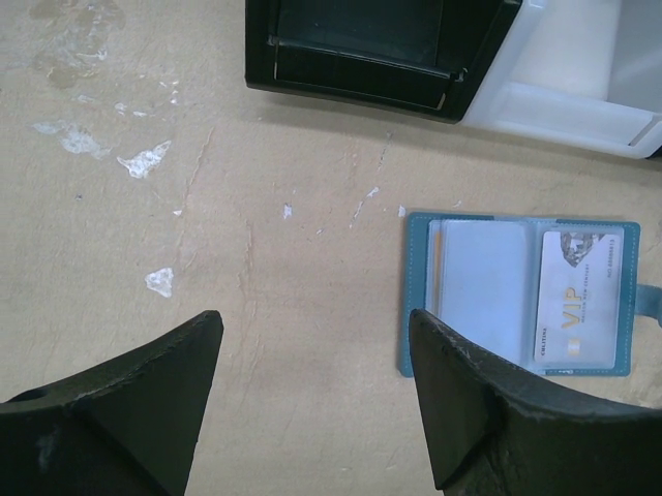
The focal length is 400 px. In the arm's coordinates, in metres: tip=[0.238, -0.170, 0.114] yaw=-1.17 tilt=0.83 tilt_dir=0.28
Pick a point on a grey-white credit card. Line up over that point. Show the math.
Grey-white credit card: pixel (582, 260)
Where the gripper would land: (300, 290)
Gap right in the image ≈ 0.182 m
Gap up in the image ≈ 0.017 m
Image right, in the arm's axes = (cos(yaw), sin(yaw)) = (cos(-1.17), sin(-1.17)) = (0.390, -0.921)
Image up, in the arm's axes = (-sin(yaw), cos(yaw)) = (0.921, 0.390)
Move = gap right × image right + gap up × image up = 0.182 × (0.390, -0.921) + 0.017 × (0.921, 0.390) = (0.087, -0.161) m
New position = tip + move = (0.238, -0.170) + (0.087, -0.161) = (0.325, -0.331) m
Length of the move = √(0.087² + (-0.161)²) = 0.183 m
Lined up before the move (within 0.02 m)? 0.183 ≥ 0.02, so no
